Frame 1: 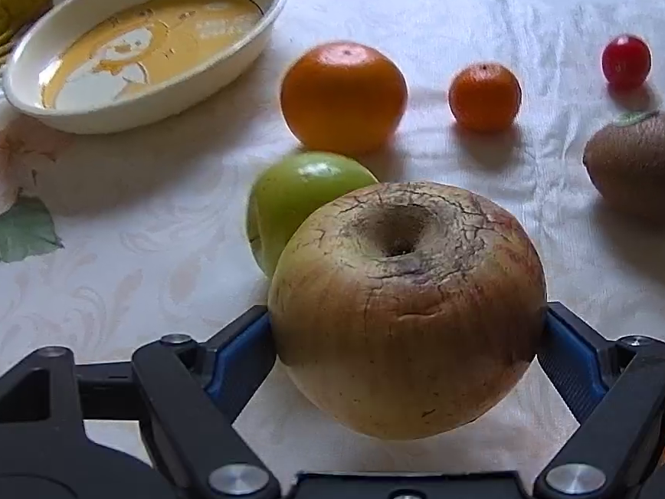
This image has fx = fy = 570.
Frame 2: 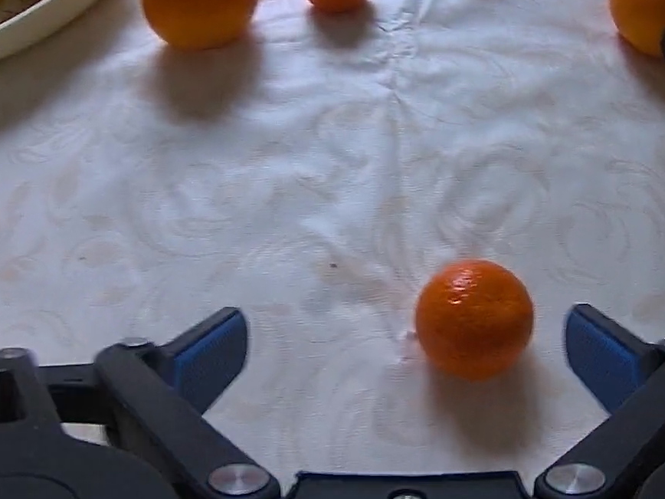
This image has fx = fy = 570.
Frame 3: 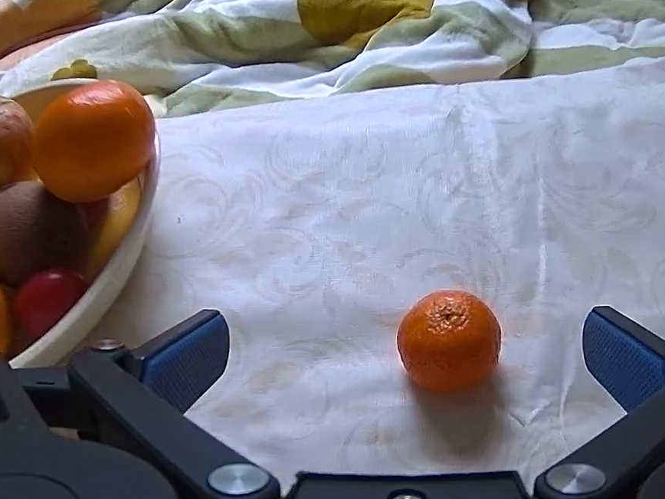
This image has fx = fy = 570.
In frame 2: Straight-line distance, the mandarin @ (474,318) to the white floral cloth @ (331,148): 3.9 inches.
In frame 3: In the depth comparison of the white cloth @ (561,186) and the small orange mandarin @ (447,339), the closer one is the small orange mandarin.
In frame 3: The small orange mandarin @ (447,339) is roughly 1.4 inches across.
